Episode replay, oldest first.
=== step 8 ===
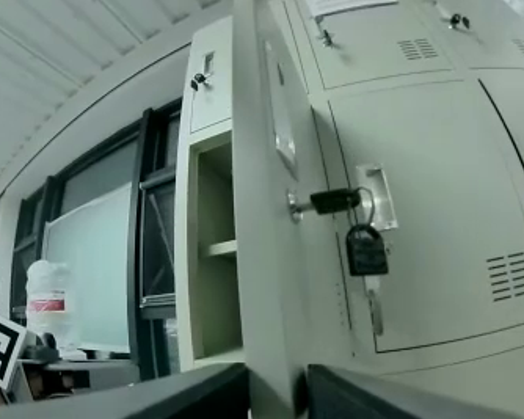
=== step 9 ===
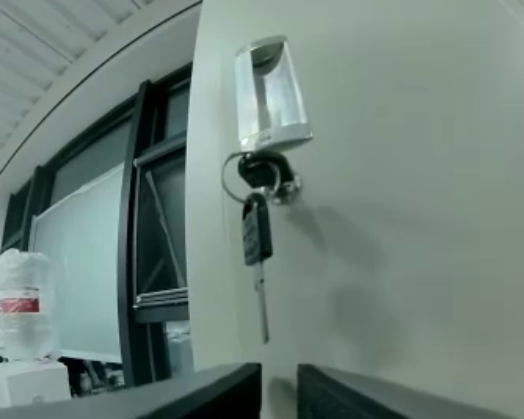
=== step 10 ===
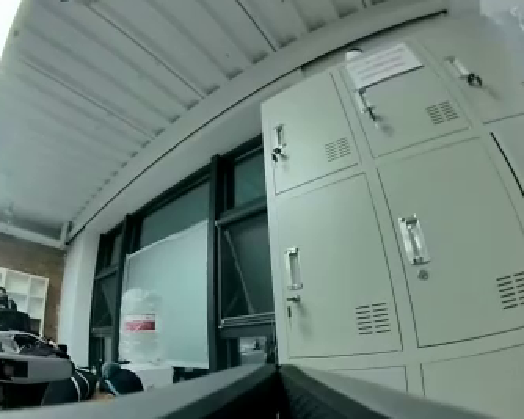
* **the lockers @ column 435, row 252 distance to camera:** 0.41 m.
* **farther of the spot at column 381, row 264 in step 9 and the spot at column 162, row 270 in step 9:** The spot at column 162, row 270 in step 9.
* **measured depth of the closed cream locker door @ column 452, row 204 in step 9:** 0.10 m.
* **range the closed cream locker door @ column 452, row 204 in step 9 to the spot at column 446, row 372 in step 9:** 0.08 m.
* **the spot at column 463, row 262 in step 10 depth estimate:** 0.37 m.
